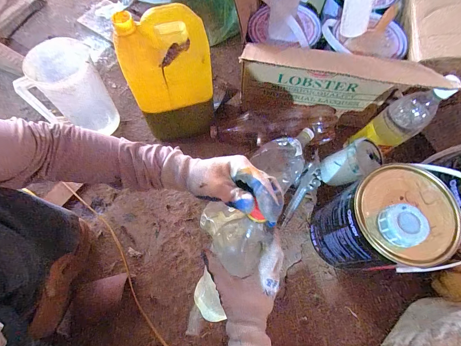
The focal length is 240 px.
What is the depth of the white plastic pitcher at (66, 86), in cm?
59.7
